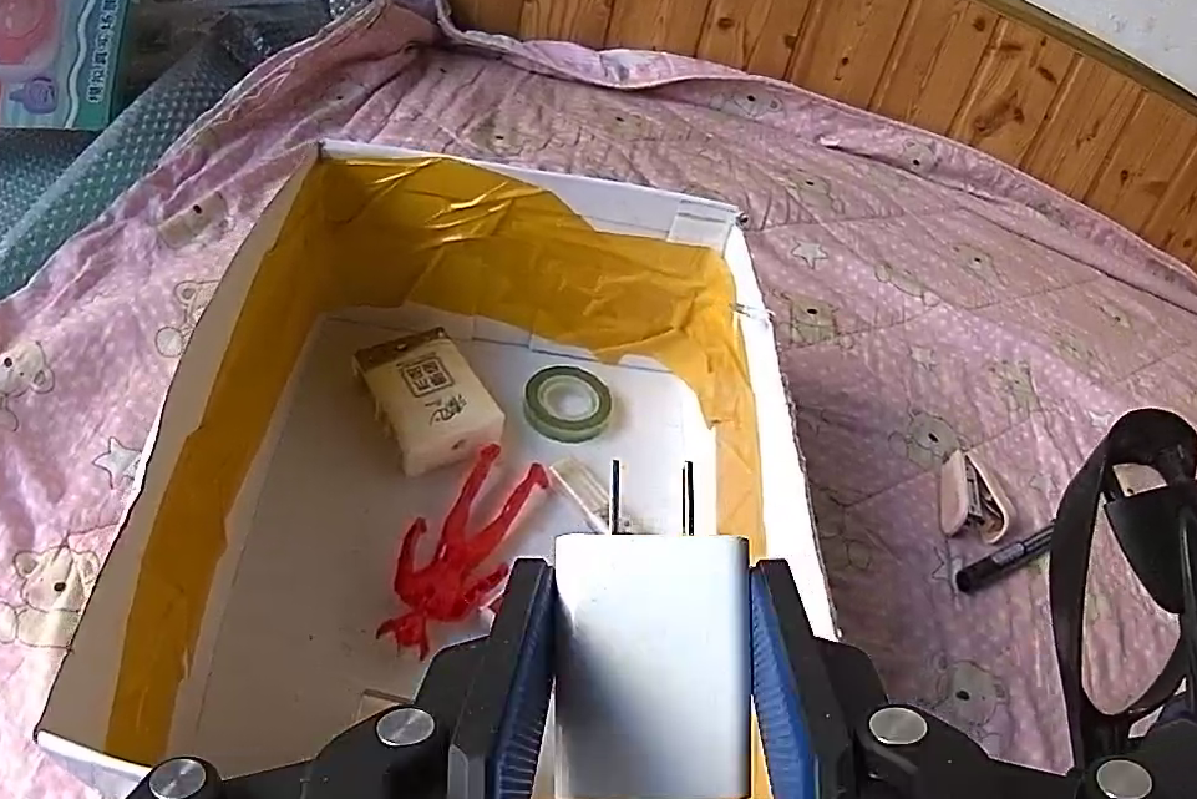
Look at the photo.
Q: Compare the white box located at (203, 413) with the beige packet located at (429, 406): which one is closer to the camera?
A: white box
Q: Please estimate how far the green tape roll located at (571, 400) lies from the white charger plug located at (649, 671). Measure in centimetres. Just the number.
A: 31.9
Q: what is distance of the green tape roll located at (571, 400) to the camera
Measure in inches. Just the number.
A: 16.7
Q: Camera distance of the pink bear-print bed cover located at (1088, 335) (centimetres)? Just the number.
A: 64.8
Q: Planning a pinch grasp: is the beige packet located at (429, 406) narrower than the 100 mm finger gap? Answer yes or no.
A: Yes
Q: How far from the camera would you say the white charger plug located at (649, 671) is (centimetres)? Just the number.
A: 11.1
